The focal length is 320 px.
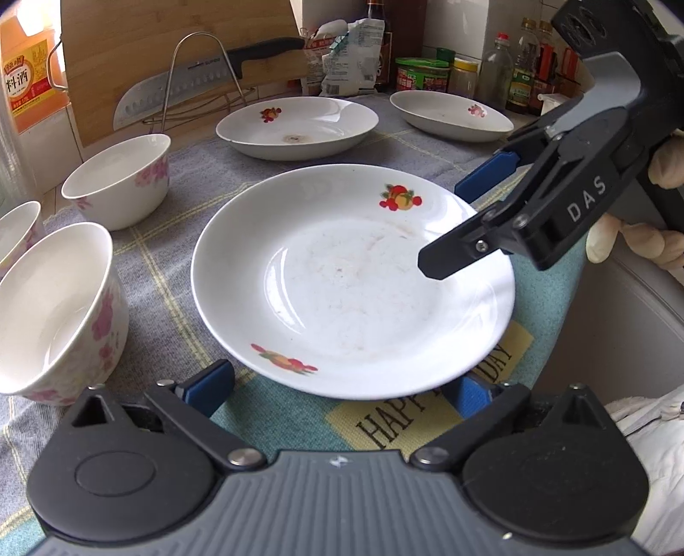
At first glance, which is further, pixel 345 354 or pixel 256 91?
pixel 256 91

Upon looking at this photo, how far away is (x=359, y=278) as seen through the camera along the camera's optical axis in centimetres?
18.8

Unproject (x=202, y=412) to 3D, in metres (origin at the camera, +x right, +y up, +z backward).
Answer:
(-0.049, -0.046, -0.102)

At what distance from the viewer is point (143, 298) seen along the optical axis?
17.8cm

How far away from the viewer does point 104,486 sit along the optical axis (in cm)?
3.8

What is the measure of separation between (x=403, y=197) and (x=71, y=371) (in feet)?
0.758

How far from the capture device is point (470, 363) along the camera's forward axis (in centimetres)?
11.5

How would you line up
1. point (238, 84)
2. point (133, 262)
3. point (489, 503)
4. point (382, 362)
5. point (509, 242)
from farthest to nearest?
point (238, 84), point (133, 262), point (382, 362), point (509, 242), point (489, 503)

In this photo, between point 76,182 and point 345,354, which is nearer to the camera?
point 345,354

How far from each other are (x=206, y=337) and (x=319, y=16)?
0.619 meters

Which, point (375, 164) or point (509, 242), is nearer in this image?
point (509, 242)

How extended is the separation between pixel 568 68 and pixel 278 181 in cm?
87.6

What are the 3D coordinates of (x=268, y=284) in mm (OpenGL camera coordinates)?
(-40, 1, -181)

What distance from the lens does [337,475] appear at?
0.054 m

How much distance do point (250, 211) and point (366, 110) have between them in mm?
232

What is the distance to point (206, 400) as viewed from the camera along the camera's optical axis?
0.106m

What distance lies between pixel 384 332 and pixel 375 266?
0.160 feet

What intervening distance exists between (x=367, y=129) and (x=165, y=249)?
0.238 meters

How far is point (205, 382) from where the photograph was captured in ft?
0.349

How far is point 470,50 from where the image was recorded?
47.3cm

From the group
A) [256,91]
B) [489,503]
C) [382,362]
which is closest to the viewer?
[489,503]

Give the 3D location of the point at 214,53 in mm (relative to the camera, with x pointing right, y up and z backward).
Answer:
(-164, 308, -313)

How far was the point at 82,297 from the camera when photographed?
0.509 feet
